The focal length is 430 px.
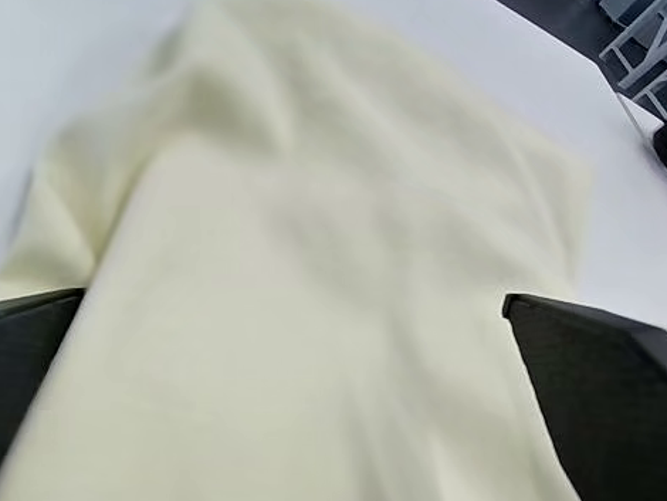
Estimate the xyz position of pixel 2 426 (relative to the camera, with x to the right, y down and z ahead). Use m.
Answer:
(-0.054, 0.029, 0.065)

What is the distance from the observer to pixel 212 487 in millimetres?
83

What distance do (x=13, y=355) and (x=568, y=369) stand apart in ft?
0.321

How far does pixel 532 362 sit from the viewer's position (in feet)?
0.301

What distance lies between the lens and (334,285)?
139 mm

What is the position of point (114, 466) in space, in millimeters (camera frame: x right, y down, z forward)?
(-41, 40, 76)

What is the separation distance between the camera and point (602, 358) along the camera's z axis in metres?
0.072

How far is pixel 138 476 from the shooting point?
0.077 m

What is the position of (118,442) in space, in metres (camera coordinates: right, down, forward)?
(-0.041, 0.037, 0.078)

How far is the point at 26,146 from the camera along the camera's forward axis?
0.121 metres

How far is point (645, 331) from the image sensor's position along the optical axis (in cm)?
6.8

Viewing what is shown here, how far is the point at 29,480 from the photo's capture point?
2.70 inches

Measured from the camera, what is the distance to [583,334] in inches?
3.03
